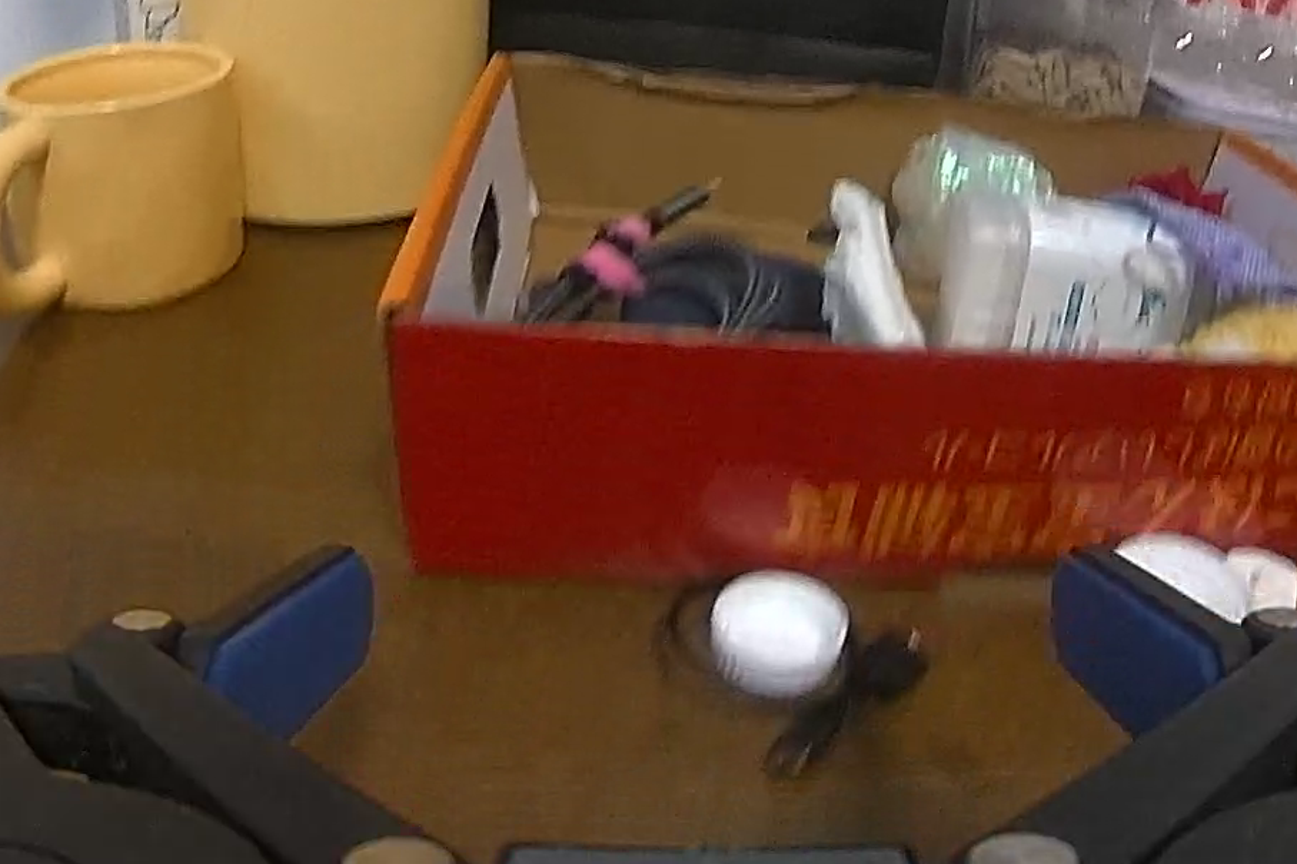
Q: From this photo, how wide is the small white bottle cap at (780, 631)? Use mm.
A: about 30 millimeters
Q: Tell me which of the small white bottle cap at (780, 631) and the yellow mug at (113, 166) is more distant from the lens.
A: the yellow mug
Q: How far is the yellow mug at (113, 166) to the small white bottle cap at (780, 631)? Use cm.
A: about 26.7 centimeters
